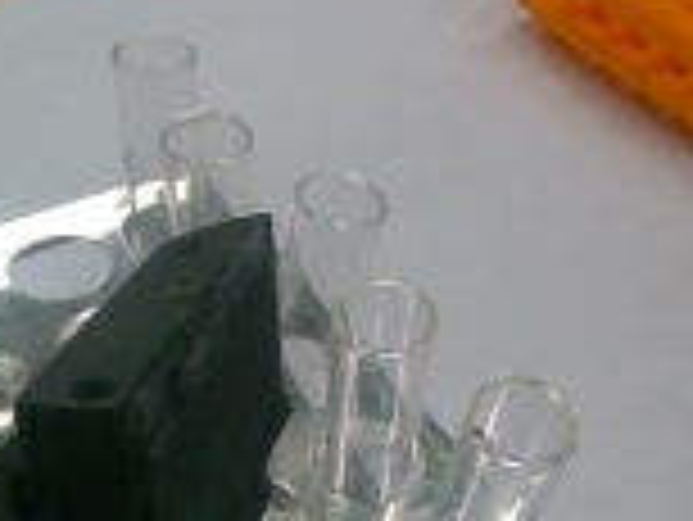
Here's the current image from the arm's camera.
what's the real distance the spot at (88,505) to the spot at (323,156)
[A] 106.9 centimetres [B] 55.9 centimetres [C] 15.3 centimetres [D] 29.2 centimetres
[D]

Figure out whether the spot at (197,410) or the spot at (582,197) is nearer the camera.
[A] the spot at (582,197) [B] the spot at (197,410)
[B]

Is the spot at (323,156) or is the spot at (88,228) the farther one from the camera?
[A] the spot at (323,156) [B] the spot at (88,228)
[A]

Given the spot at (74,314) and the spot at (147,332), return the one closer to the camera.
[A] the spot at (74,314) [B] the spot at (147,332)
[B]

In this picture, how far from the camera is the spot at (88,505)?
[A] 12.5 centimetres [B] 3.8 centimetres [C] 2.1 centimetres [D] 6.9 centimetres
[D]

